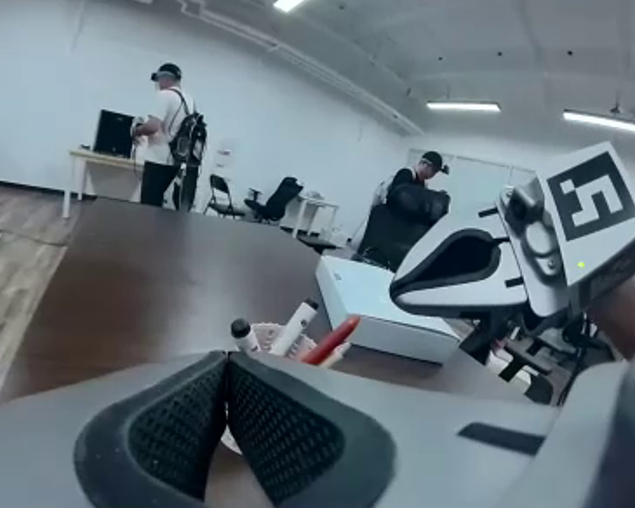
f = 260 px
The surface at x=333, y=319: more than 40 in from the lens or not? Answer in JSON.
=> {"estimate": false}
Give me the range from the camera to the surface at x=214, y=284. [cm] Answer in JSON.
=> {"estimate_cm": 49.3}
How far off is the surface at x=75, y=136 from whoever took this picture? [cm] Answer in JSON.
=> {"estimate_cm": 220.2}
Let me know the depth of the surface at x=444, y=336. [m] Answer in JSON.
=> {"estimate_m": 0.504}
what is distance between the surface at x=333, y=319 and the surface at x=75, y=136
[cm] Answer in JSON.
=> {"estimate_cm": 384.8}
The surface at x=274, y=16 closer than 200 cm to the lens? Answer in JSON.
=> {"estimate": false}
